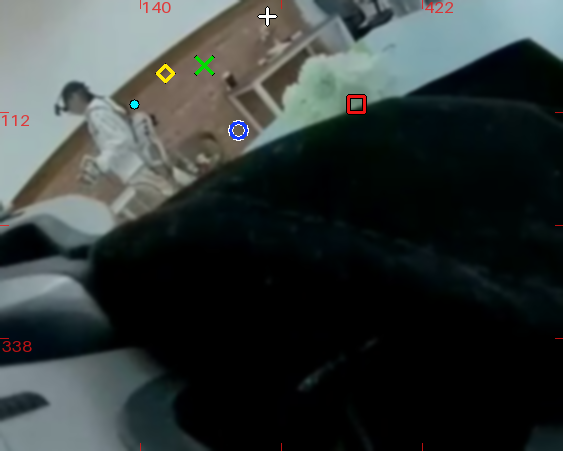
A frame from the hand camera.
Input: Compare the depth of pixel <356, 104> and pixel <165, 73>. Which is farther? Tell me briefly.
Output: pixel <165, 73>
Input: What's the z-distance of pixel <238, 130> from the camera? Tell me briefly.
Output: 3.01 m, roughly.
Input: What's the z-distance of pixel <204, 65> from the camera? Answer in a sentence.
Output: I'd say 2.70 m.
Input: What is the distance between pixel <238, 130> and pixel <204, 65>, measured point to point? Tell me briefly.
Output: Estimated: 0.73 m.
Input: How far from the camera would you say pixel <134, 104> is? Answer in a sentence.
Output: The camera is 2.54 m from pixel <134, 104>.
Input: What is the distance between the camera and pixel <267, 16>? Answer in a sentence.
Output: It's about 2.78 m away.
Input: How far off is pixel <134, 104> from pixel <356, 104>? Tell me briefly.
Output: Straight line: 2.80 m.
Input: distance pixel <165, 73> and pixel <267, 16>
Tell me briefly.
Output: About 1.26 m, straight-line.
